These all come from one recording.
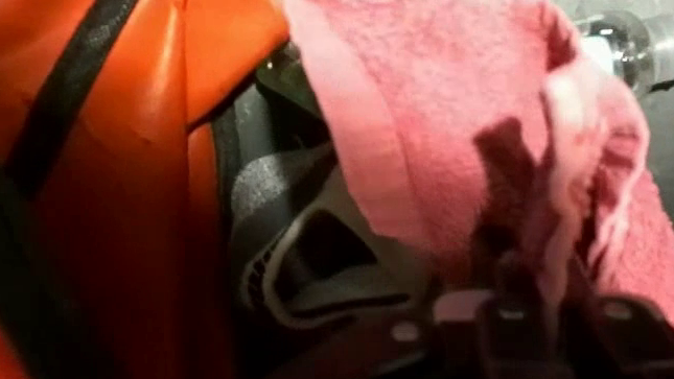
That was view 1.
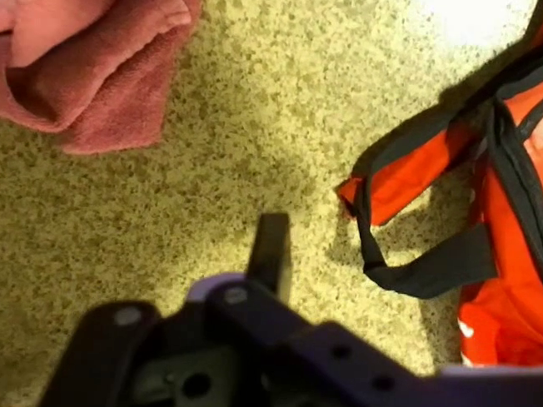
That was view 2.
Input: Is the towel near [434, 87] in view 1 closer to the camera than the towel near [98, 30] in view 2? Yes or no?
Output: Yes.
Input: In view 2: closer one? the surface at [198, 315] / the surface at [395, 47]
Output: The surface at [198, 315].
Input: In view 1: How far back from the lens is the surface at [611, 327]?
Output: Around 121mm.
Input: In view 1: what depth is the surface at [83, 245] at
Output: Around 250mm.
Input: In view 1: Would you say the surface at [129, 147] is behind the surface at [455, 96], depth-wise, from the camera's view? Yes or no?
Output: Yes.
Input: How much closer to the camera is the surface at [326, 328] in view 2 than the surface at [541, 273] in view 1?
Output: 42mm.
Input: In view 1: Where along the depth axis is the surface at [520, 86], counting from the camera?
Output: Around 163mm.
